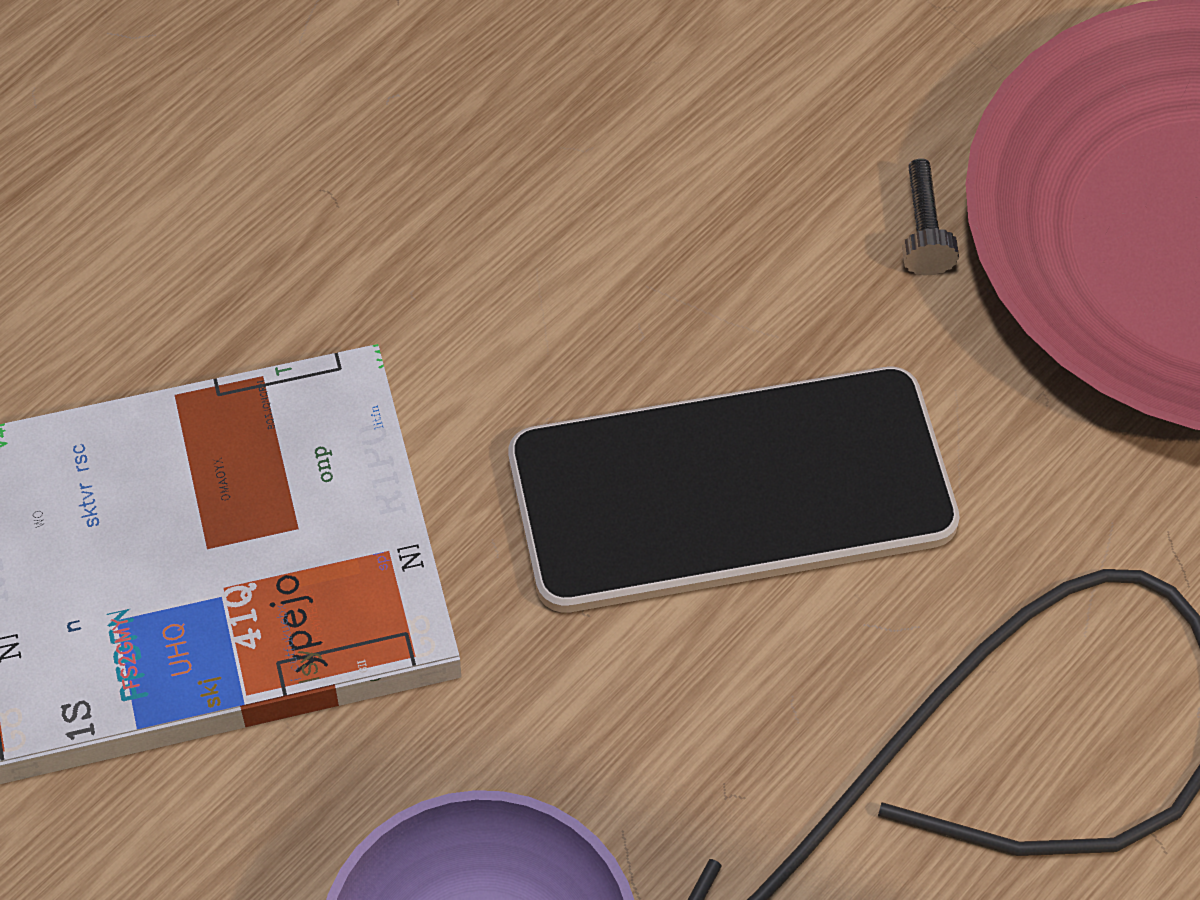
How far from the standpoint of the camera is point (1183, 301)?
904 mm

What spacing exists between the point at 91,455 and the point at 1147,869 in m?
0.36

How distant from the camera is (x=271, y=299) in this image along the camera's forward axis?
90.5 cm

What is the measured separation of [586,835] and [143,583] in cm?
16.9

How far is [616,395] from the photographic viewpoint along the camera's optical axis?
0.89 m

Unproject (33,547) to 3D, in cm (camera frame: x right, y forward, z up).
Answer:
(-18.2, 83.8, -3.1)

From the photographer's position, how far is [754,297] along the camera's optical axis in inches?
35.73

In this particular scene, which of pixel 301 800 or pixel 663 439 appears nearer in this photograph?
pixel 301 800

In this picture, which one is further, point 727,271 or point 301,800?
point 727,271

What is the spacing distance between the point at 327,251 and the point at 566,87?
0.11m

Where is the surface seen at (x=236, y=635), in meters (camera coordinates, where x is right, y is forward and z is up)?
(-0.115, 0.823, -0.058)

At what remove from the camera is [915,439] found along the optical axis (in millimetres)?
869

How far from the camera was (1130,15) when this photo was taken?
0.94m

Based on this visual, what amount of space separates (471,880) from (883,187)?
299 mm

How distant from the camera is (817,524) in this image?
85.3cm

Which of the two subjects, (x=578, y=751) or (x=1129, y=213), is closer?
(x=578, y=751)

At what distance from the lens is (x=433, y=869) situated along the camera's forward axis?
0.79 metres
